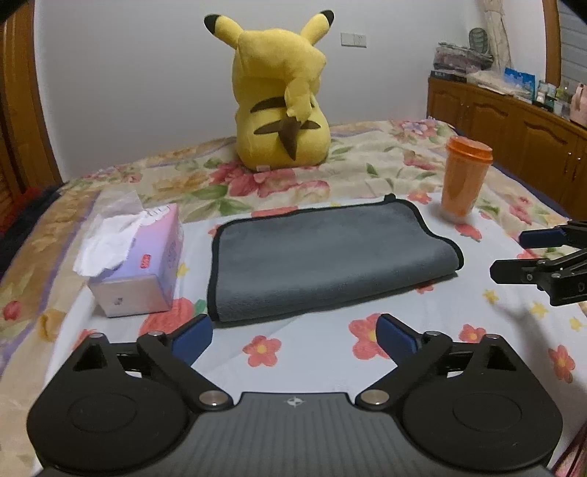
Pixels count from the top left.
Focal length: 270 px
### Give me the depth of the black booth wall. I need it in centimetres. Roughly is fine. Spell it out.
no black booth wall in view

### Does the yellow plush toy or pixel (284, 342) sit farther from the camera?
the yellow plush toy

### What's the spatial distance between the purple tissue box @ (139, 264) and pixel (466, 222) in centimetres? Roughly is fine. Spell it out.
forty-nine centimetres

